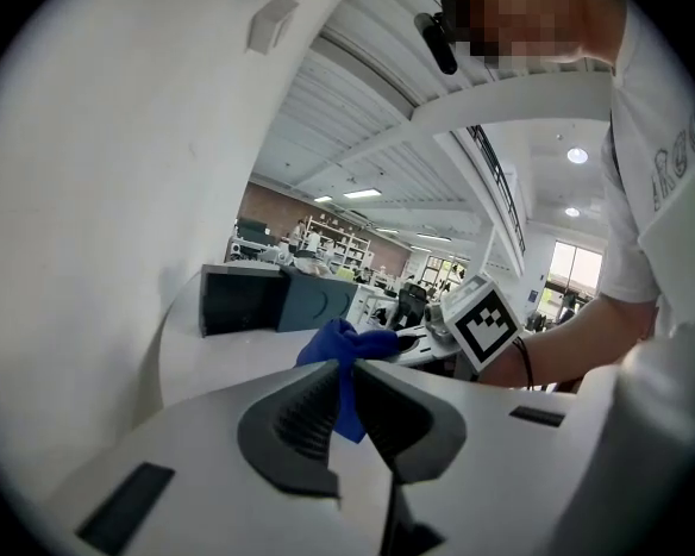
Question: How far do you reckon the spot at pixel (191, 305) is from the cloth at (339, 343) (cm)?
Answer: 37.9 cm

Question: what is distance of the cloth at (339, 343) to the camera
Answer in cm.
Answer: 19.8 cm

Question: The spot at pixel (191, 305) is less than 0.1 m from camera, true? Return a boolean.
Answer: false

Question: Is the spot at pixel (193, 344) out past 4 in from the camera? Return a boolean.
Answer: true

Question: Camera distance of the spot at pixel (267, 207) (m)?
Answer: 4.696 m

